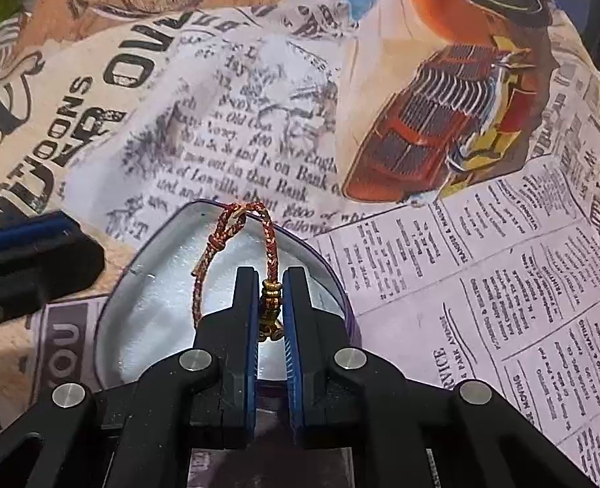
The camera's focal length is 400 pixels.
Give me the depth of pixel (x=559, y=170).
The camera is separated from pixel (x=559, y=170) by 8.1 inches.

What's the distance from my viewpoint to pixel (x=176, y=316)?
The distance between the lens and pixel (x=176, y=316) is 6.3 inches.

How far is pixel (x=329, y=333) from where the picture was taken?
The z-distance from the camera to pixel (x=329, y=333) is 3.8 inches.

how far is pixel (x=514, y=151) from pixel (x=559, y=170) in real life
In the real scene, pixel (x=559, y=170) and pixel (x=514, y=151) are separated by 1.3 inches, point to point.

